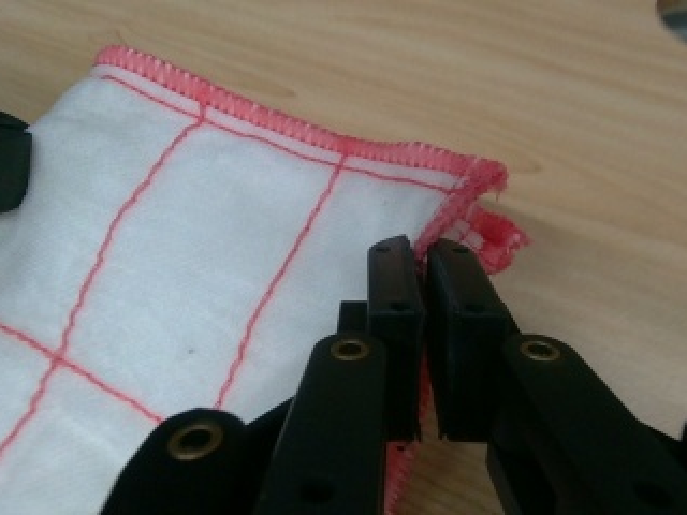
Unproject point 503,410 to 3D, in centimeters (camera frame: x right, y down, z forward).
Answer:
(2.4, 2.3, 6.9)

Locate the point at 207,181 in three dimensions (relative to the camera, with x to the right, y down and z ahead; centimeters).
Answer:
(-3.7, -2.1, 12.8)

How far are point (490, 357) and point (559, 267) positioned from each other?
8.0cm

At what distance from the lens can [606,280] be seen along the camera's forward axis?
0.440 ft

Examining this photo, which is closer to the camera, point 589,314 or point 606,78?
point 589,314

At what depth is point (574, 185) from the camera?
0.150m

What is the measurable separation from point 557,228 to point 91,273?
5.28 inches

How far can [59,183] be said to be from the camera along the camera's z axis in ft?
0.419

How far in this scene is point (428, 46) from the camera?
0.625ft

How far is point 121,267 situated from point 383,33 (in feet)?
0.474

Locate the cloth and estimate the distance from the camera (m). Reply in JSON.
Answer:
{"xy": [164, 247], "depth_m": 0.123}

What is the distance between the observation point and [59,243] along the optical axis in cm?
12.3

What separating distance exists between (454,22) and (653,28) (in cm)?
7.9

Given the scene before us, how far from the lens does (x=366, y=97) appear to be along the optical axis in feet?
0.596

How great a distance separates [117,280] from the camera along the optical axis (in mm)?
121

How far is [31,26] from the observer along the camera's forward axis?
235 mm

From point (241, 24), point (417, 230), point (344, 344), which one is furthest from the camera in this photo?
point (241, 24)

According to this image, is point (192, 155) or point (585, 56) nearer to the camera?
point (192, 155)
